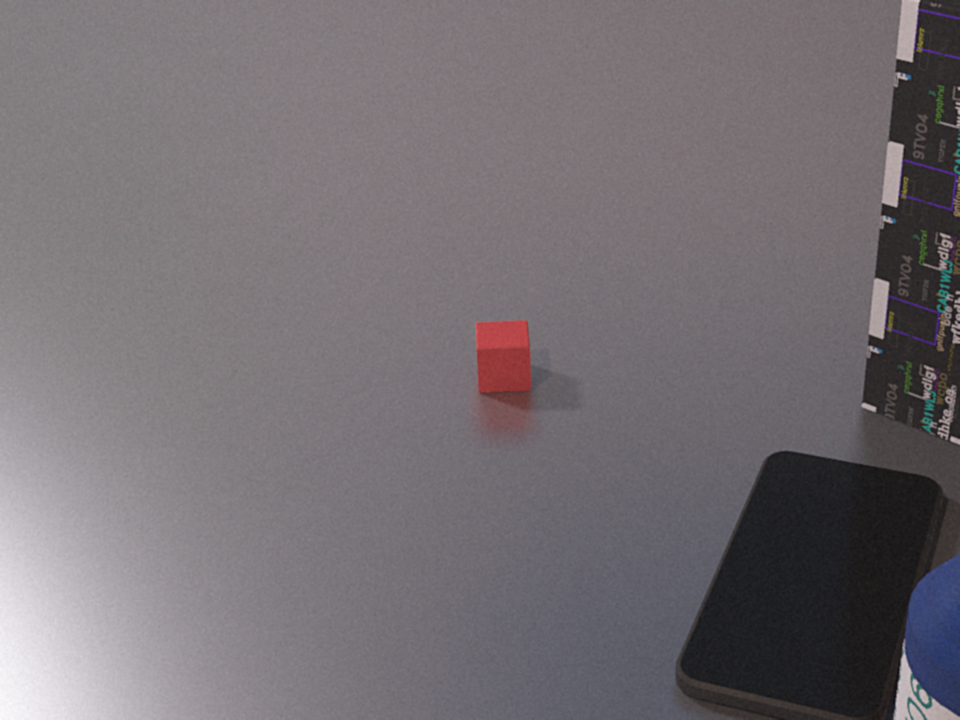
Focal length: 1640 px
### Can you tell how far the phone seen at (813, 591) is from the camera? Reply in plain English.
About 0.618 m from the camera.

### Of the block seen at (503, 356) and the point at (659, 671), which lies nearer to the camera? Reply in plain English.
The closer one is the point at (659, 671).

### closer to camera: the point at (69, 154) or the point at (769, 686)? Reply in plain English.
The point at (769, 686) is the nearer one.

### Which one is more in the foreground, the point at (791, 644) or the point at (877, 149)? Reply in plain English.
The closer one is the point at (791, 644).

